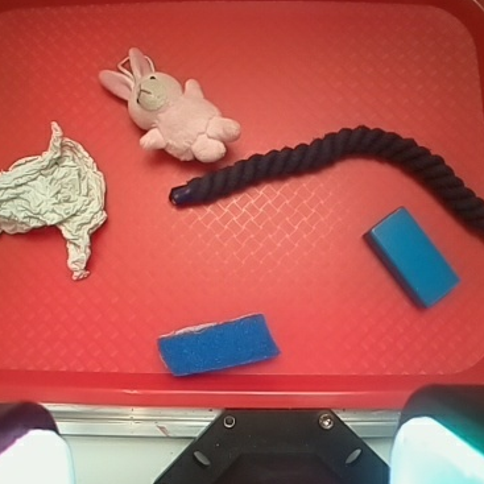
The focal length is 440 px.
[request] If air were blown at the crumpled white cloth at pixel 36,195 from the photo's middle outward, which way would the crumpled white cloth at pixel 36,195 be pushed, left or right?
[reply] left
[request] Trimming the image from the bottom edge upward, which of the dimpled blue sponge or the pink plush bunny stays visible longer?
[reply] the pink plush bunny
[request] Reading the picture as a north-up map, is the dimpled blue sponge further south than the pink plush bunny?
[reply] yes
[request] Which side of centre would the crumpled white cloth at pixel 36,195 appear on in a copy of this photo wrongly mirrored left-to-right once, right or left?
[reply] right
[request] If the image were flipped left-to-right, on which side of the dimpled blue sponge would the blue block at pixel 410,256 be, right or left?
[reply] left
